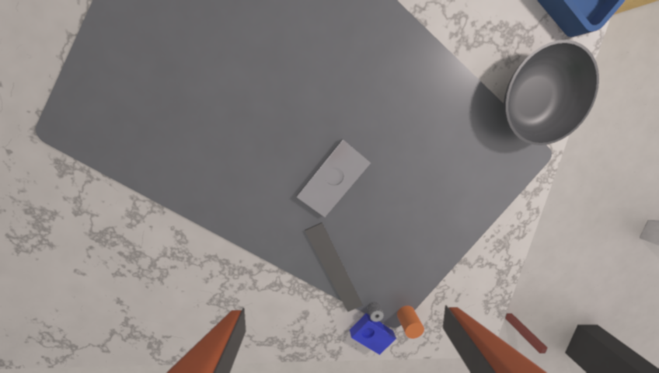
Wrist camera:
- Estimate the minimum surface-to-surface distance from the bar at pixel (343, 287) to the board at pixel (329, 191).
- 1 centimeter.
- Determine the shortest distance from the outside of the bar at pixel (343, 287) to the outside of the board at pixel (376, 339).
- 2 centimeters.
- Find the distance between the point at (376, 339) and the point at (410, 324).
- 6 centimeters.
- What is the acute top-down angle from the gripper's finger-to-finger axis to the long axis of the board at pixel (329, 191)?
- 51°.
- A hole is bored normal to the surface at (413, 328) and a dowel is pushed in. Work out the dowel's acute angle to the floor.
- 89°.
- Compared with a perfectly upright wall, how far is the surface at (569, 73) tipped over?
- 49°.
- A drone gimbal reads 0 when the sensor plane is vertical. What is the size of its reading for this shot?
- 73°.
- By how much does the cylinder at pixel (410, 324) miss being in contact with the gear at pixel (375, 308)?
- 3 centimeters.
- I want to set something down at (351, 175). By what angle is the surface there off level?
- 0°.
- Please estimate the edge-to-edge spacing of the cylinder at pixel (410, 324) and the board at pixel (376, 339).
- 2 centimeters.
